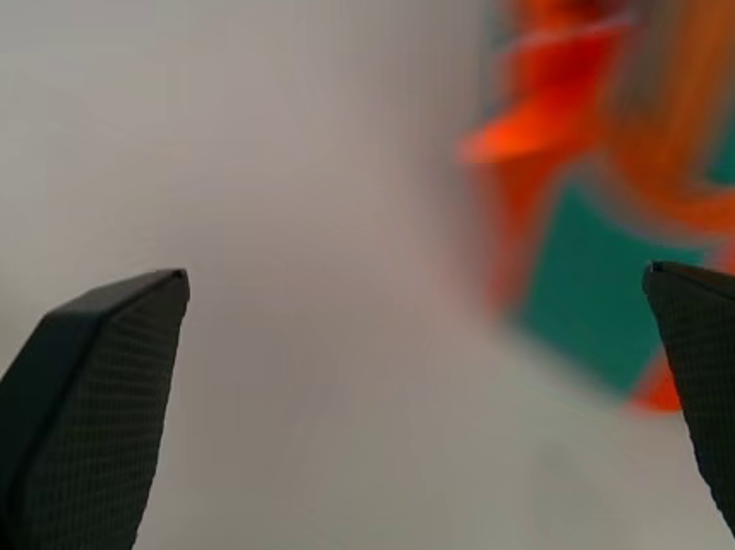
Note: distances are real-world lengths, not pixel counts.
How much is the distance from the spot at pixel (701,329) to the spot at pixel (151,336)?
7.2 centimeters.

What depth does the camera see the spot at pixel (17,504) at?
5.8 centimeters.

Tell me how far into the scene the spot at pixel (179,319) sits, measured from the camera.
10.0 centimeters.

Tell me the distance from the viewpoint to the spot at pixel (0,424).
6.2 centimeters.

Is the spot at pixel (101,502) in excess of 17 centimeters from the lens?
No.

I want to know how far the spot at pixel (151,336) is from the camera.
8.8 centimeters.

